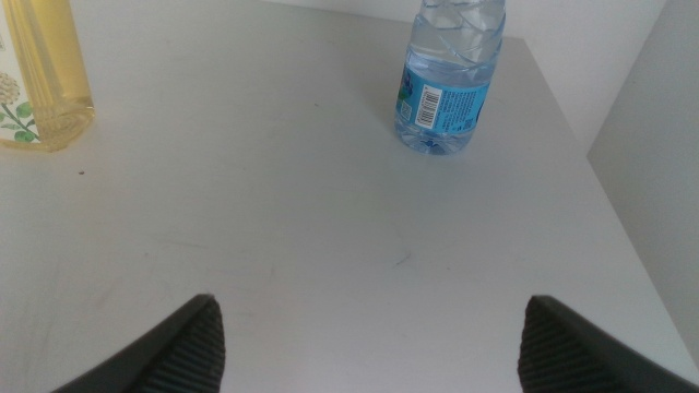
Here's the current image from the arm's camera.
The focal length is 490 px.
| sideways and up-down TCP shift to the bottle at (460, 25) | 66 mm to the right and 63 mm up. |
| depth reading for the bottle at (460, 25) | 329 mm. |
